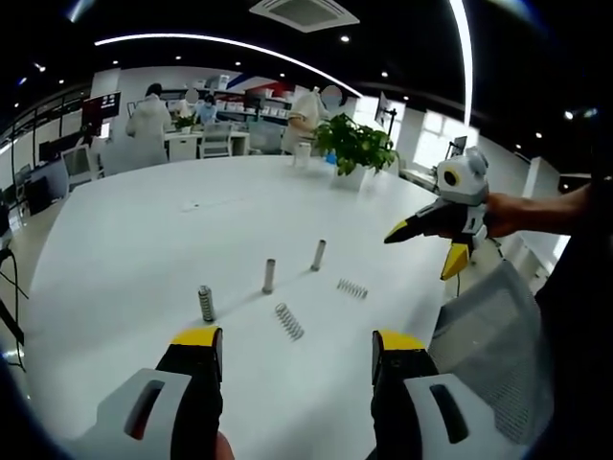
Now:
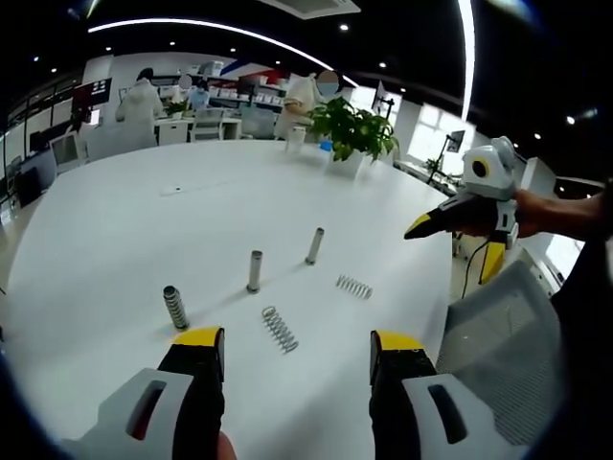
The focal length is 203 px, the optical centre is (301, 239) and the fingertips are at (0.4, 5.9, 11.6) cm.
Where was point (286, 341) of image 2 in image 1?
[294, 331]
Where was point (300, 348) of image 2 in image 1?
[306, 337]
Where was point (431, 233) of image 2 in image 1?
[409, 237]
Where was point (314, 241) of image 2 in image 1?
[318, 251]
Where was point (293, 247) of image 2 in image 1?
[300, 256]
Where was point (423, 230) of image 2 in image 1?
[401, 235]
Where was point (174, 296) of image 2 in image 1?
[207, 293]
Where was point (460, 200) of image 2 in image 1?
[435, 207]
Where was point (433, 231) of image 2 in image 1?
[411, 235]
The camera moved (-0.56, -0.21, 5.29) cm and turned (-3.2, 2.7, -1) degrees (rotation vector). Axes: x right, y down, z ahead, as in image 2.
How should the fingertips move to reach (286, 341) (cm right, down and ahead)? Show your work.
Same point in image 1: (294, 331)
Lens distortion: too large to triangulate
Estimated depth ≈ 19.1 cm
Right of the camera ≈ -1.6 cm
Down from the camera ≈ 10.6 cm
From the fingertips = (right, down, depth) - fingertips = (-1.6, 10.6, 19.1) - (0.4, 5.9, 11.6) = (-2.0, 4.7, 7.5) cm
Would the fingertips close on that exact spot? no
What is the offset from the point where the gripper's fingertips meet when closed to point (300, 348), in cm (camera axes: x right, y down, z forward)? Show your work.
Same point in image 1: (306, 337)
Lens distortion: small
With the camera's turn undone = (306, 337) rotated by (3.2, -2.7, 1) degrees = (295, 323)
Shift in y = 323 - 348 = -25 px
Pixels from centre = 323 - 239 = 84 px
Depth = (focal length * move down - pixels from centre * move ahead) / shift = (203 * (-0.21) - 84 * 5.29) / (-25) = (-42.63 - 444.36) / (-25) = -486.99 / (-25) = 19.5 cm
Right of the camera ≈ -0.1 cm
Down from the camera ≈ 11.7 cm
From the fingertips = (right, down, depth) - fingertips = (-0.1, 11.7, 19.5) - (0.4, 5.9, 11.6) = (-0.5, 5.8, 7.9) cm
Would the fingertips close on that exact spot? no
